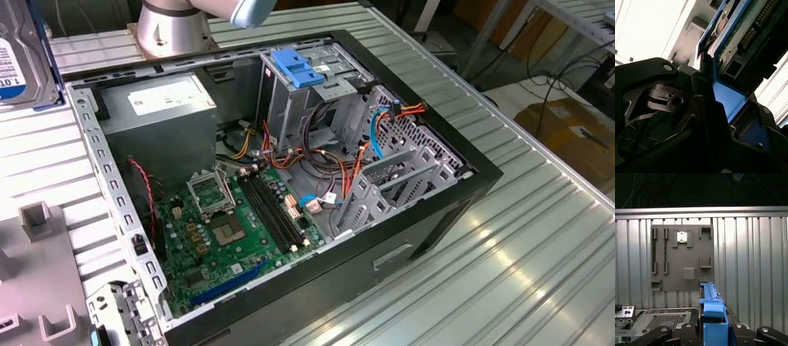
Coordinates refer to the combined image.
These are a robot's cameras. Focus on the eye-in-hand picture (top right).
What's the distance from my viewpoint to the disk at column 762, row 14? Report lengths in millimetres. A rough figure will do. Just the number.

119

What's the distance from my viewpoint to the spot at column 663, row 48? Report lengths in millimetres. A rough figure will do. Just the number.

485

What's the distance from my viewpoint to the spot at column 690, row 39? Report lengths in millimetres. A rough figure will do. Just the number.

462

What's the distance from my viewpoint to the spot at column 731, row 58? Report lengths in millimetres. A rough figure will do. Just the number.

131

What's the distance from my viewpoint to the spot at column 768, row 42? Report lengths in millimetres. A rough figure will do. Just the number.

120

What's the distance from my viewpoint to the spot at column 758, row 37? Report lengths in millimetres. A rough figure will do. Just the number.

122

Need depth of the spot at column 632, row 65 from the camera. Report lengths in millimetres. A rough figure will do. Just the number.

99

